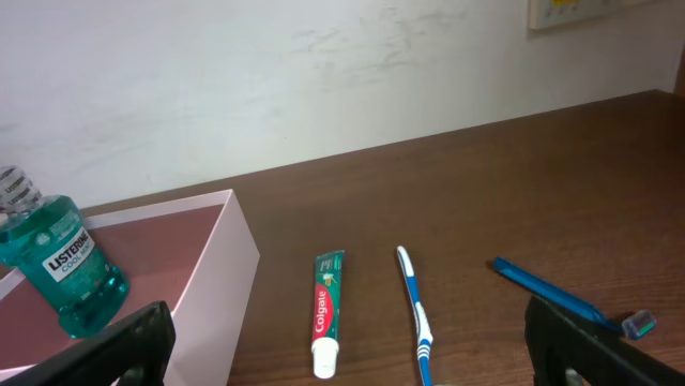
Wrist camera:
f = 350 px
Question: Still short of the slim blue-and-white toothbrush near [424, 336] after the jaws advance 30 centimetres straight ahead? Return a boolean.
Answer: False

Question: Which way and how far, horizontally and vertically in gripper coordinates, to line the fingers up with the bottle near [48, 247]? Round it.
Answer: Left: 26 centimetres and down: 10 centimetres.

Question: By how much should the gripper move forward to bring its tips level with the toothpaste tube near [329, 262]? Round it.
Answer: 22 centimetres.

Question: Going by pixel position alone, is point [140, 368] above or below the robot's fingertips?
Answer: Below.

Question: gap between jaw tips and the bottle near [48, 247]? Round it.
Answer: 34 centimetres.

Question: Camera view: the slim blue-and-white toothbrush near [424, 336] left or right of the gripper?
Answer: Right.

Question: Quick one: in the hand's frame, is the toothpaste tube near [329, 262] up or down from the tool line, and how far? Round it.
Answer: Down: 14 centimetres.

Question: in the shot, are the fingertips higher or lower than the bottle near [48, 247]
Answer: Lower.

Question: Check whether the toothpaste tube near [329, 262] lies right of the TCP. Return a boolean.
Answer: False

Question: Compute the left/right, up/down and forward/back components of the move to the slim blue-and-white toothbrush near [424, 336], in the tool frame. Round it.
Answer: Right: 6 centimetres, down: 14 centimetres and forward: 12 centimetres.

